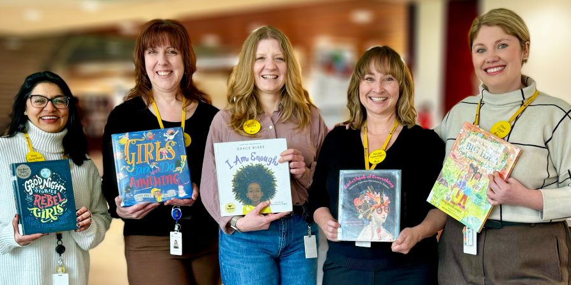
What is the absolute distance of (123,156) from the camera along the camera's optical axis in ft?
7.55

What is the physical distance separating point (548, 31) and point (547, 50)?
30 cm

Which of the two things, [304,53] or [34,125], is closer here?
[34,125]

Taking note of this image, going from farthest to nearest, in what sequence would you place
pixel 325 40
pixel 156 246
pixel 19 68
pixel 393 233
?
pixel 19 68, pixel 325 40, pixel 156 246, pixel 393 233

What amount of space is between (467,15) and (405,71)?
837 cm

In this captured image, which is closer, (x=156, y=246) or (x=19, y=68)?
(x=156, y=246)

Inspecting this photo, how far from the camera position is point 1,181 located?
85.0 inches

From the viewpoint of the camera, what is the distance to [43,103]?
2197 mm

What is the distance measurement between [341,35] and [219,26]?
377 centimetres

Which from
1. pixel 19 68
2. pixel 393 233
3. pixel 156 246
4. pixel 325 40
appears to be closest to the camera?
pixel 393 233

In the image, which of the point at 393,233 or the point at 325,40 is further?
the point at 325,40

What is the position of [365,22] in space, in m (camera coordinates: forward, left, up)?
(13.13, -1.85, 2.80)

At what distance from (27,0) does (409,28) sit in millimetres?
7267

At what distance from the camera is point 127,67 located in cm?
1646

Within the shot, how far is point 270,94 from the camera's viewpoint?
238 centimetres

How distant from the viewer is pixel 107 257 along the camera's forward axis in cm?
595

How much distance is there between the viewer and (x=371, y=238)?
2066mm

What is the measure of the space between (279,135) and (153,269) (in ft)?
2.57

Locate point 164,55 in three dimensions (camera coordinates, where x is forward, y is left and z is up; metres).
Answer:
(2.43, 0.52, 0.38)

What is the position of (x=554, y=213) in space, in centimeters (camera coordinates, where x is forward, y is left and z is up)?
(194, -92, -24)

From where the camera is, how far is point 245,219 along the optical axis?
2.20m

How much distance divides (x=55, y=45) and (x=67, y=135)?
17.1 metres

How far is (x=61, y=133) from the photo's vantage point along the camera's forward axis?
2252mm
